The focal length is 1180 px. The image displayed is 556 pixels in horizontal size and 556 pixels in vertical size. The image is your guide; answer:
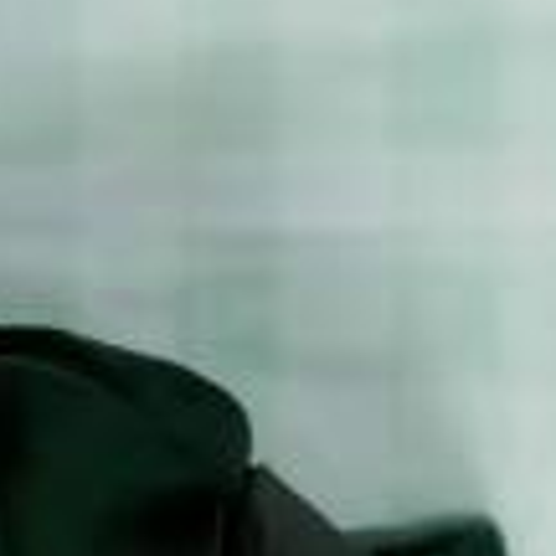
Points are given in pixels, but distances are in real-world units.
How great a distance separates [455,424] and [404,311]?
1.69 inches

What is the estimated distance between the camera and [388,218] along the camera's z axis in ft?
1.39

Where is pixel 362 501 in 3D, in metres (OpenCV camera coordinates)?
(0.029, 0.078, 0.412)

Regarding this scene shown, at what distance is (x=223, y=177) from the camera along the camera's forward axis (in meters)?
0.44

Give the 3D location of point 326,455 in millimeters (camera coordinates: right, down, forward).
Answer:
(17, 63, 417)

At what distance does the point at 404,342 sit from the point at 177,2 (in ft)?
0.52

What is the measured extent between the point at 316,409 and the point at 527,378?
7.4 cm

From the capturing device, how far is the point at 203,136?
443mm

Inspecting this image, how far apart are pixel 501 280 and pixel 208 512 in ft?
0.84

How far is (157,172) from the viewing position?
44.6 cm

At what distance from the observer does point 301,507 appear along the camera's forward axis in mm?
177

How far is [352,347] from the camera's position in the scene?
41.9 centimetres

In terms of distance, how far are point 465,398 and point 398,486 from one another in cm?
3.8

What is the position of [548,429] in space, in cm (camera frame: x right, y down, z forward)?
(9.0, 5.1, 39.9)

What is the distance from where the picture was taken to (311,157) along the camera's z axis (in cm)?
43.2

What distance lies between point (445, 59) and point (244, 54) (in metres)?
0.07

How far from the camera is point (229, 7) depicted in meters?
0.45

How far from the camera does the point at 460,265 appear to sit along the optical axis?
0.41 meters
